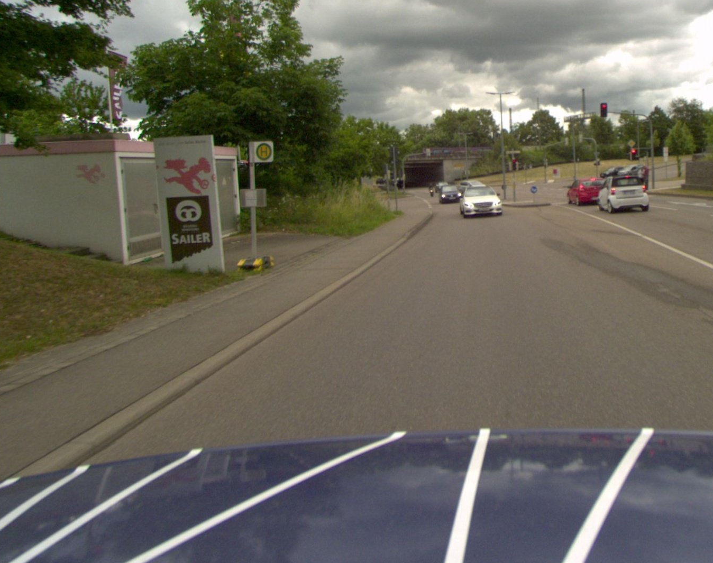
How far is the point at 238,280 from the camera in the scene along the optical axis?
390 inches

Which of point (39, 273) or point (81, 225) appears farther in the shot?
point (81, 225)

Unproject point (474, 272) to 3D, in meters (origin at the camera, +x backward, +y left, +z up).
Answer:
(-9.01, -2.27, 0.14)

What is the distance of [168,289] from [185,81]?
34.6 ft

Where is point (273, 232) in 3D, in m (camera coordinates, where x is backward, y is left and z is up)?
(-16.42, 2.39, 1.64)

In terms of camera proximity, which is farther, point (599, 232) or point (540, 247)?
point (599, 232)

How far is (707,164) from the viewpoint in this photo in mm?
23679

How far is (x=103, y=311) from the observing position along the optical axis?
7.52 m

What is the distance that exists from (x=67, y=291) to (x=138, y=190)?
15.8 ft

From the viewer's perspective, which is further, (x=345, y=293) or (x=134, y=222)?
(x=134, y=222)

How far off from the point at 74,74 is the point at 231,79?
1027 centimetres

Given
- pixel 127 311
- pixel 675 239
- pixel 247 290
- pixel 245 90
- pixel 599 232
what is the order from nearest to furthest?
pixel 127 311, pixel 247 290, pixel 675 239, pixel 599 232, pixel 245 90

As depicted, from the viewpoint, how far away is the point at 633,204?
665 inches

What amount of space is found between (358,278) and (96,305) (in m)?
3.83

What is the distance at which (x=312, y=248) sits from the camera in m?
13.9

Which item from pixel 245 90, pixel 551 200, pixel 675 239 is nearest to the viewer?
pixel 675 239

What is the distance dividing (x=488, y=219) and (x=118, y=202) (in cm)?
1451

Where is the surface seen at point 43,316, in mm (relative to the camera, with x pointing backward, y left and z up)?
(-7100, 3516, -305)

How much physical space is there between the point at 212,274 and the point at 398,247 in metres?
5.47

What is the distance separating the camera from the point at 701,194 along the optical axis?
2209 cm

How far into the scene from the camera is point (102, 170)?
37.4 ft

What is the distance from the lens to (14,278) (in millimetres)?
7909

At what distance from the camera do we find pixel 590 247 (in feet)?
35.7
